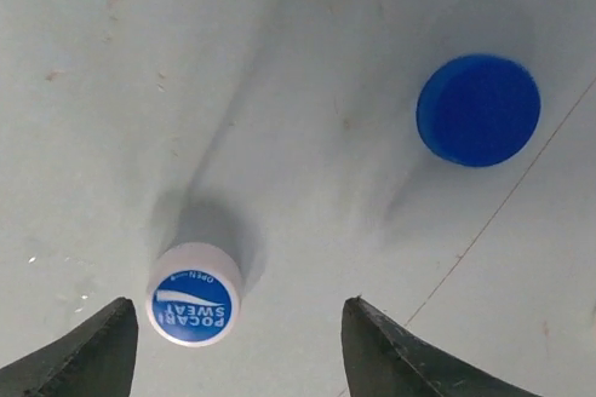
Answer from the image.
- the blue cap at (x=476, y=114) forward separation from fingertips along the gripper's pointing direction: 3.6 cm
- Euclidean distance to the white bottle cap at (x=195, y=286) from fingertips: 1.6 cm
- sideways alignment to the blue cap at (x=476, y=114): right: 6.5 cm
